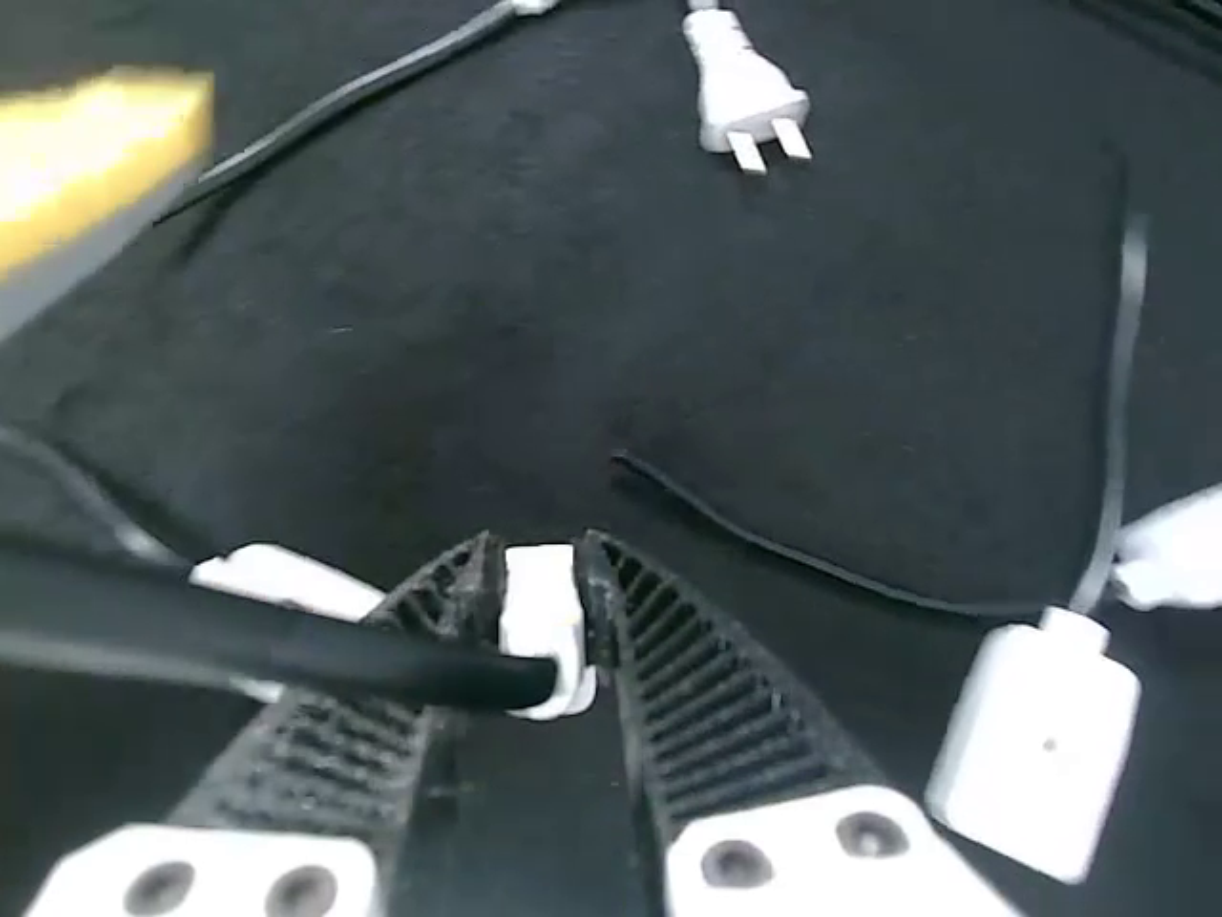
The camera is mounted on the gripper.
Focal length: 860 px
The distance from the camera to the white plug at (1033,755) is 188 mm.
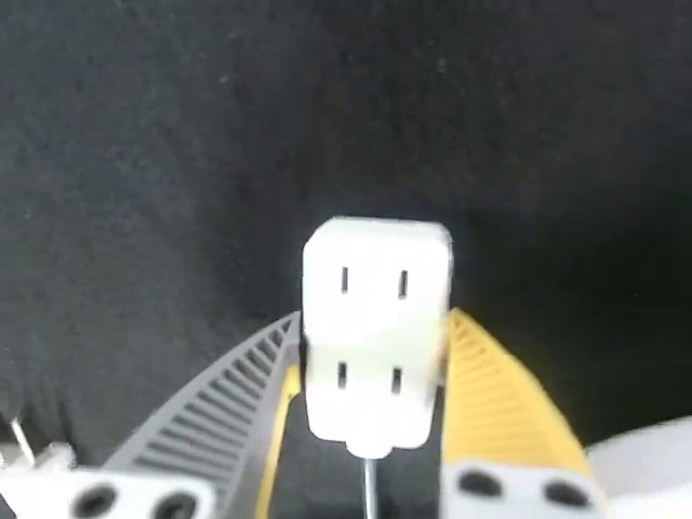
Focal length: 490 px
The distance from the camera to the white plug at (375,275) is 106 mm.
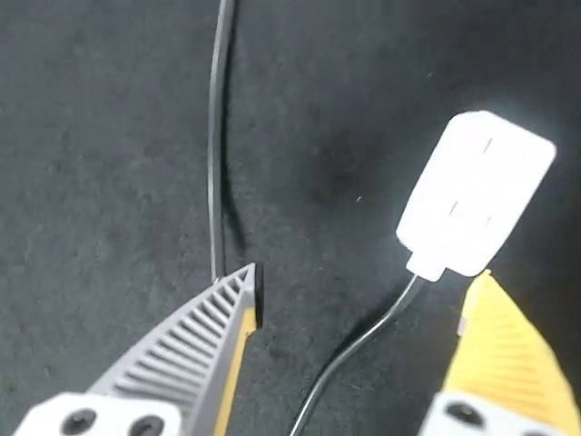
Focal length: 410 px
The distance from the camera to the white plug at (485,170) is 130 mm.
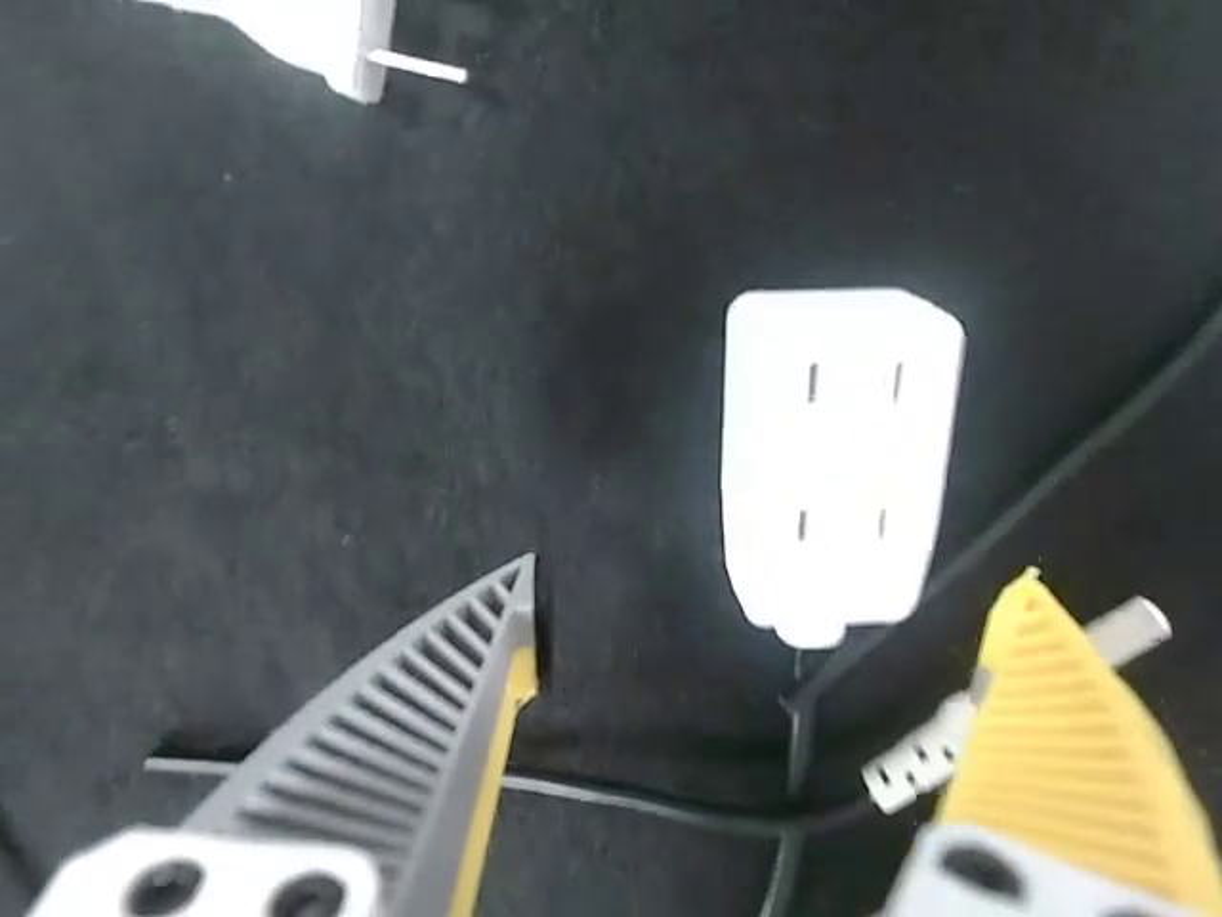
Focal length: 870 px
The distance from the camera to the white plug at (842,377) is 117 mm.
